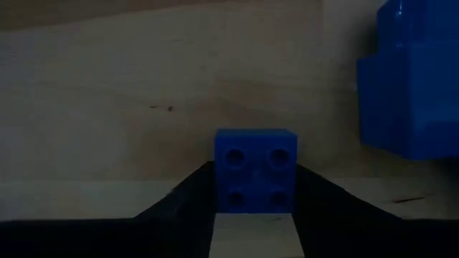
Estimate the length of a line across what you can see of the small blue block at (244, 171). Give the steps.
Physical span ≈ 3.0 cm
Opposite edges: (215, 171), (295, 171)
Span in pixels = 295 - 215 = 80 px
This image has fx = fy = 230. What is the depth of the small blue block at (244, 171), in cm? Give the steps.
Distance = focal length * physical span / span in pixels = 230 * 3.0 / 80 = 8.6 cm
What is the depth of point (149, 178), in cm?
10.9
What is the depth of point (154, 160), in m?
0.11
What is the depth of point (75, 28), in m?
0.10
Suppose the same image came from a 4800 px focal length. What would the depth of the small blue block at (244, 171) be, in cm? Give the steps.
Distance = focal length * physical span / span in pixels = 4800 * 3.0 / 80 = 180.0 cm
